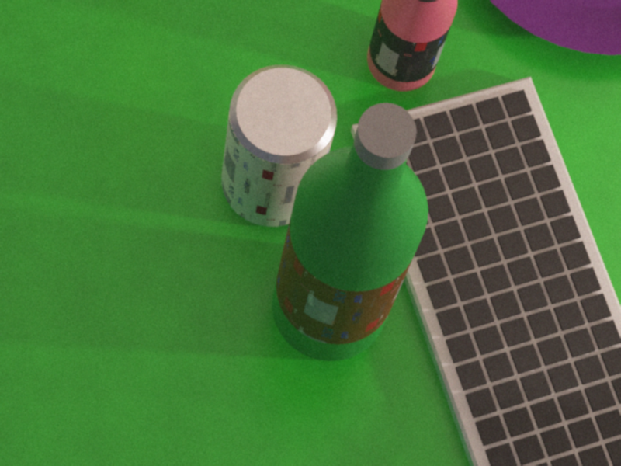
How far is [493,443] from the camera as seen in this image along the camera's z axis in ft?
3.931

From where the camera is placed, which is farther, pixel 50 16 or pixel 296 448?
pixel 50 16

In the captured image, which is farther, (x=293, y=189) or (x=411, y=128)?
(x=293, y=189)

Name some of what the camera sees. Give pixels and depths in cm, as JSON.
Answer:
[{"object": "bottle", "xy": [351, 239], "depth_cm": 102.8}]

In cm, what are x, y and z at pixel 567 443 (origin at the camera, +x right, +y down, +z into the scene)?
(16.5, 13.4, 119.9)

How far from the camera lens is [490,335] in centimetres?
121.9

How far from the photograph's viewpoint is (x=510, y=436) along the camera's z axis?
1.201 m

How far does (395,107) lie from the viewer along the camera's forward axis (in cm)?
95.6

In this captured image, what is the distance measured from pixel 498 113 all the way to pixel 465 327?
0.154 metres

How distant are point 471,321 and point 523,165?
11.8cm

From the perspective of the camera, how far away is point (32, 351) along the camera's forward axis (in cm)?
120.6

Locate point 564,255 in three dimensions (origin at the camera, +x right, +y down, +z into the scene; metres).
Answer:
(0.168, 0.015, 1.242)

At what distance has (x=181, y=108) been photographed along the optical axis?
1271mm

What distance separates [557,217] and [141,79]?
0.972ft

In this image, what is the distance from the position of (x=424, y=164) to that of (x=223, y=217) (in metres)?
0.139

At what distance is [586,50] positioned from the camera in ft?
4.221

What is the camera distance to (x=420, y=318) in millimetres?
1227

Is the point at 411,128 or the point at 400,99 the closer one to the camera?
the point at 411,128
